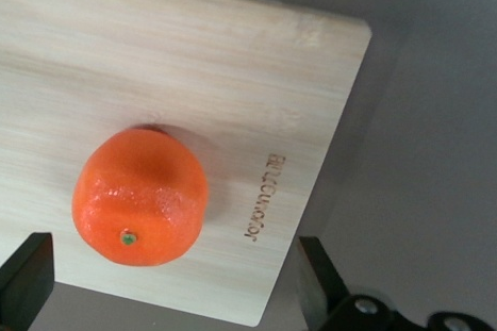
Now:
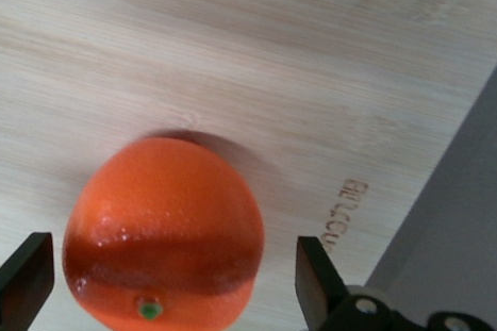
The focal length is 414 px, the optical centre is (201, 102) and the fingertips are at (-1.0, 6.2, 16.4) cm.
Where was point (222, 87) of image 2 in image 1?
[176, 93]
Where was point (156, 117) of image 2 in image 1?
[133, 115]
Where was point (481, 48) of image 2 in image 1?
[345, 60]
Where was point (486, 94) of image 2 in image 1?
[356, 91]
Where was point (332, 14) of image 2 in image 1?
[243, 41]
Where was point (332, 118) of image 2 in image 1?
[253, 111]
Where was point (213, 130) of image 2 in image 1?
[173, 122]
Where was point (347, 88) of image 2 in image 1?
[260, 90]
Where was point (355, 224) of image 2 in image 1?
[281, 186]
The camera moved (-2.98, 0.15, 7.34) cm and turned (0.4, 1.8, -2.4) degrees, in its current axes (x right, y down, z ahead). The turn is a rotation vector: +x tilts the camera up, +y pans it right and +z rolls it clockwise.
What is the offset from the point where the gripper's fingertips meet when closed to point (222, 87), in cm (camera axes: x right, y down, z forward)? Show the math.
Match in image 1: (176, 93)
Lens distortion: small
Corrected for the turn = (176, 93) rotated by (-0.4, -1.8, 2.4) degrees = (163, 95)
Parallax in x = 163 - 222 = -59 px
Pixels from centre = 163 - 201 = -38 px
Depth = (focal length * move right - pixels from centre * move ahead) / parallax = (414 * (-2.98) - (-38) * 7.34) / (-59) = (-1233.72 - (-278.92)) / (-59) = -954.8 / (-59) = 16.2 cm
Right of the camera = (x - centre x) * depth / focal length = (222 - 201) * 16.2 / 414 = 0.8 cm
Down from the camera = (y - centre y) * depth / focal length = (87 - 102) * 16.2 / 414 = -0.6 cm
Offset = (right, down, depth) - fingertips = (0.8, -0.6, 16.2) - (-1.0, 6.2, 16.4) = (1.8, -6.8, -0.2) cm
Between the fingers? no
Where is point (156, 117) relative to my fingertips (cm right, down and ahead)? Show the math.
Match in image 1: (133, 115)
Lens distortion: small
Corrected for the turn = (133, 115) rotated by (-0.4, -1.8, 2.4) degrees = (119, 115)
Parallax in x = 119 - 156 = -37 px
Pixels from centre = 119 - 201 = -82 px
Depth = (focal length * move right - pixels from centre * move ahead) / parallax = (414 * (-2.98) - (-82) * 7.34) / (-37) = (-1233.72 - (-601.88)) / (-37) = -631.84 / (-37) = 17.1 cm
Right of the camera = (x - centre x) * depth / focal length = (156 - 201) * 17.1 / 414 = -1.9 cm
Down from the camera = (y - centre y) * depth / focal length = (117 - 102) * 17.1 / 414 = 0.6 cm
Offset = (right, down, depth) - fingertips = (-1.9, 0.6, 17.1) - (-1.0, 6.2, 16.4) = (-0.9, -5.6, 0.7) cm
Between the fingers? no
